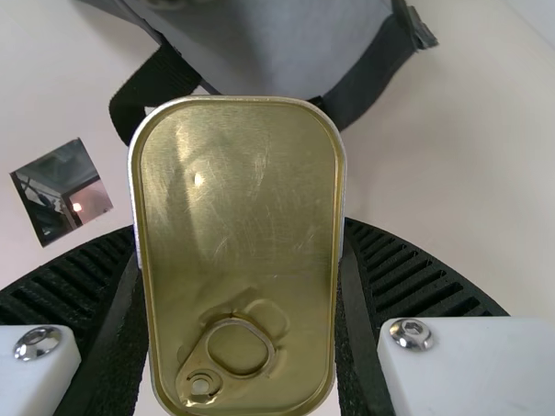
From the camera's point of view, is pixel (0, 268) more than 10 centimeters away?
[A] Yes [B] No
A

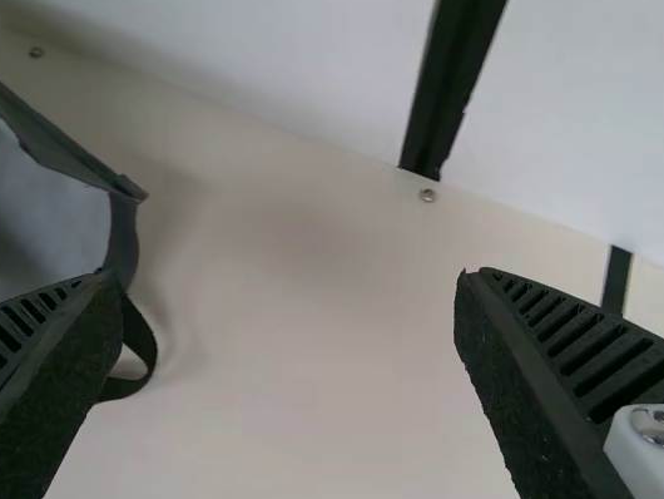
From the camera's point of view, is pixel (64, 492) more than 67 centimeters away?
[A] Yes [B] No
B

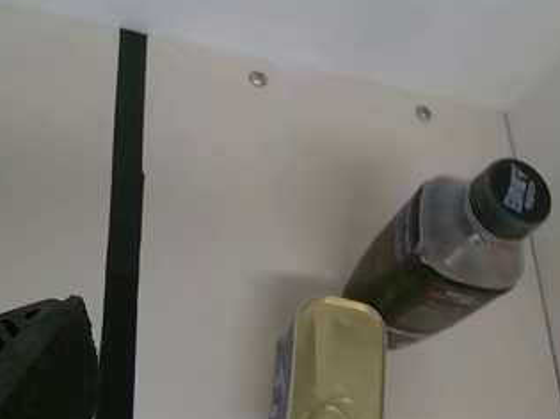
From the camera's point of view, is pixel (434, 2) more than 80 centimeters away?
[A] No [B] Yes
A

